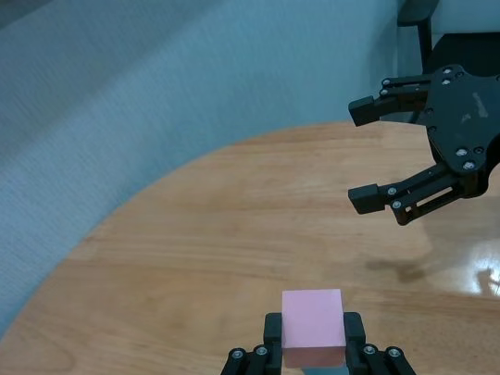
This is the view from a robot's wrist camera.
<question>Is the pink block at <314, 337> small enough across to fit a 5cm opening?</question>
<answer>Yep</answer>
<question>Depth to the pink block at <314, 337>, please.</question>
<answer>17.0cm</answer>
